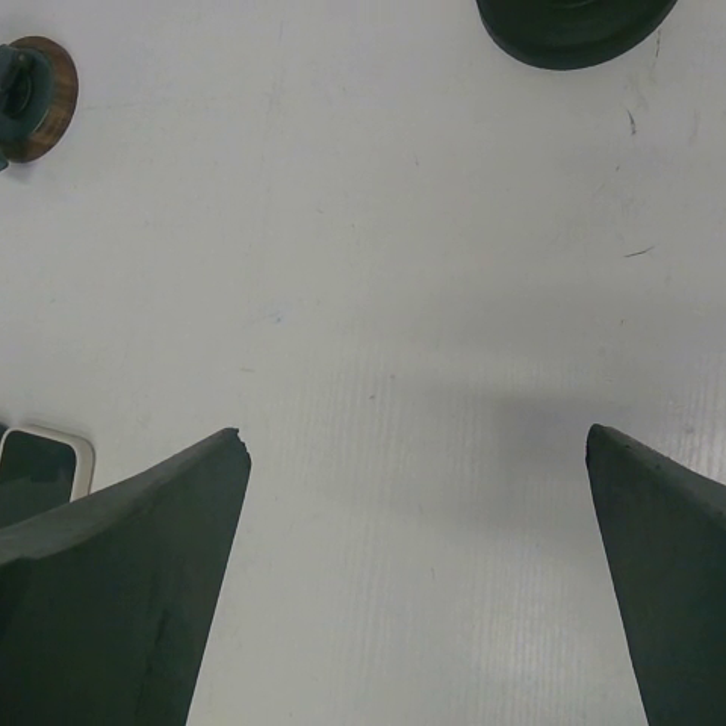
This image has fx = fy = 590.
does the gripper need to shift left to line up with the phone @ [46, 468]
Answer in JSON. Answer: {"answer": true}
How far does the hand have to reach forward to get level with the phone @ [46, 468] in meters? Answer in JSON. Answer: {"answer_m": 0.117}
